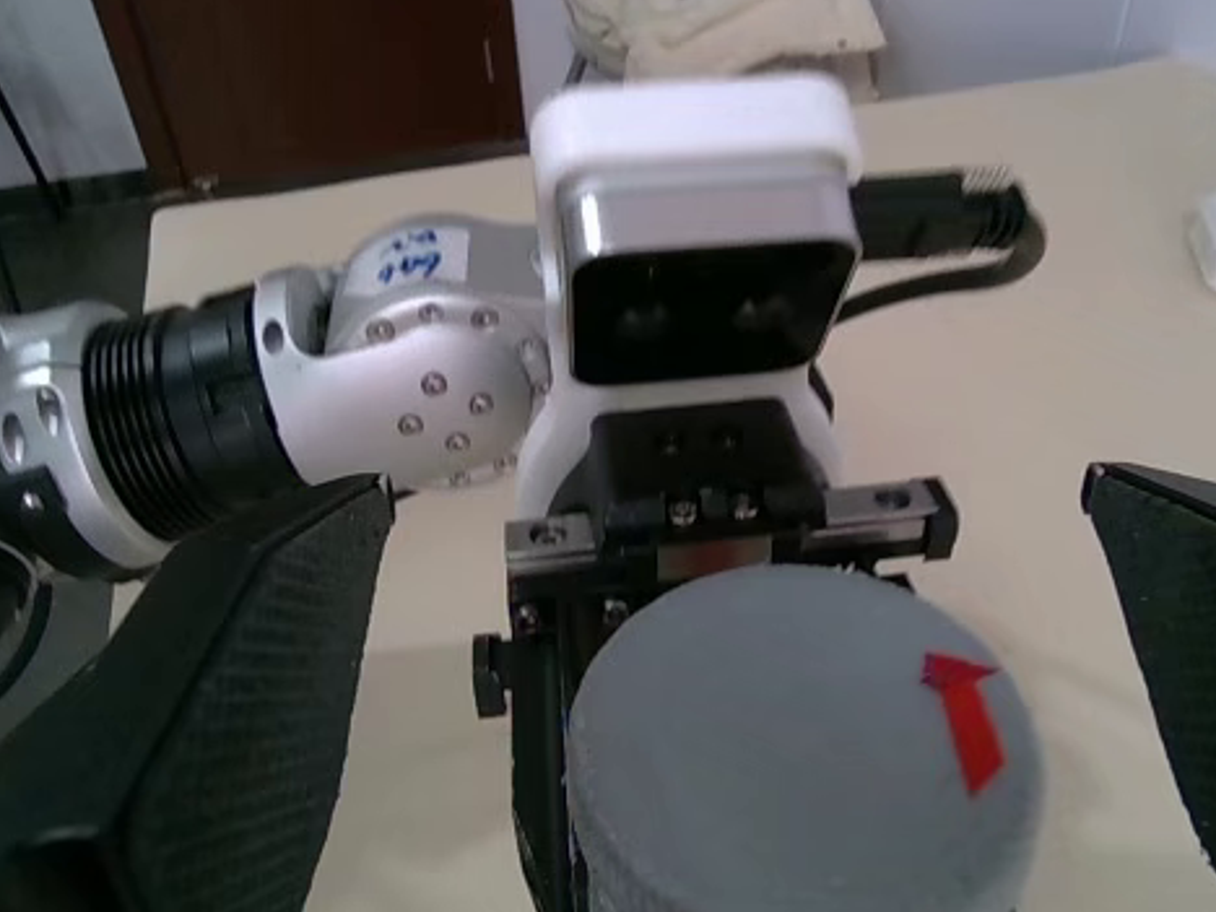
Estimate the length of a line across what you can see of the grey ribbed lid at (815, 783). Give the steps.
Physical size: about 4.1 cm
Edge pixels: (567, 783), (1040, 783)
Size in the image = 1040 - 567 = 473 px
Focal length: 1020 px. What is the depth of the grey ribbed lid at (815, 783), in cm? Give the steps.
Depth = focal length * physical size / size in the image = 1020 * 4.1 / 473 = 8.8 cm
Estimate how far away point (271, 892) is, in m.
0.072
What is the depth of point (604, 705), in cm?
9.4
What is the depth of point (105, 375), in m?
0.221
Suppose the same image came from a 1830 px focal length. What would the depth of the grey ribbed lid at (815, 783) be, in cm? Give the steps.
Depth = focal length * physical size / size in the image = 1830 * 4.1 / 473 = 15.9 cm
